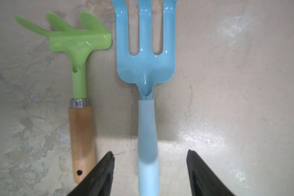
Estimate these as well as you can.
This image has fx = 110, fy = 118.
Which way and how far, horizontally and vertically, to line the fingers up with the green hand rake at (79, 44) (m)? left: 0.078 meters, then up: 0.080 meters
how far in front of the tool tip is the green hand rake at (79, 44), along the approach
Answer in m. 0.067 meters
